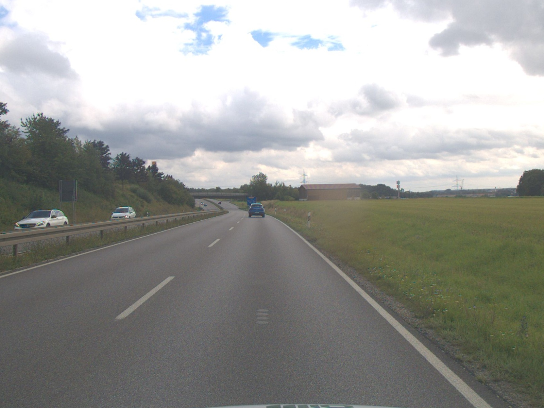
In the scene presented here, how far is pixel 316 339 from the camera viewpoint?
6167 millimetres

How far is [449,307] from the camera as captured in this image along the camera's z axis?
25.9 feet

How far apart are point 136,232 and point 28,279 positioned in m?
16.0

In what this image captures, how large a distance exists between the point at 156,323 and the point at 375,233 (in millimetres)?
20977

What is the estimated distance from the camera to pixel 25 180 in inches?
2319

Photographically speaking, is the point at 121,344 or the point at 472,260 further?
the point at 472,260

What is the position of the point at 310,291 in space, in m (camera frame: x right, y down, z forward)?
(0.66, 1.44, 9.50)

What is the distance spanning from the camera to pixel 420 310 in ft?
25.7

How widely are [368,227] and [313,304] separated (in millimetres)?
22236

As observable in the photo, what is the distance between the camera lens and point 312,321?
7.19 m

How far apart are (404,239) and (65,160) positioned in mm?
52587

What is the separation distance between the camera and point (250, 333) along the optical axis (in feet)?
21.5

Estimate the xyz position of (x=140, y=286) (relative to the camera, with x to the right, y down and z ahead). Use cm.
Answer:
(-242, 144, 1016)

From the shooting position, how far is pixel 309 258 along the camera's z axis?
15.1 meters

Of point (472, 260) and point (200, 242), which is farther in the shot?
point (200, 242)

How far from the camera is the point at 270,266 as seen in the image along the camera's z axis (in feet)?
43.7

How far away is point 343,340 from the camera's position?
20.1 feet

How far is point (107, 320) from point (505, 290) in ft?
23.7

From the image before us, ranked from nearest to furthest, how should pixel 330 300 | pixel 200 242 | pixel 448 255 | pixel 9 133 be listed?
pixel 330 300, pixel 448 255, pixel 200 242, pixel 9 133

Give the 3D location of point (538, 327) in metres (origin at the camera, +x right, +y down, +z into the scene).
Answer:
(3.31, 1.46, 6.78)

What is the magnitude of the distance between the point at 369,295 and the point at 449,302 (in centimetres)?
153

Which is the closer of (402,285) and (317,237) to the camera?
(402,285)

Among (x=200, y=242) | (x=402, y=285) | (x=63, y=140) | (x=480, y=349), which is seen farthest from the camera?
(x=63, y=140)
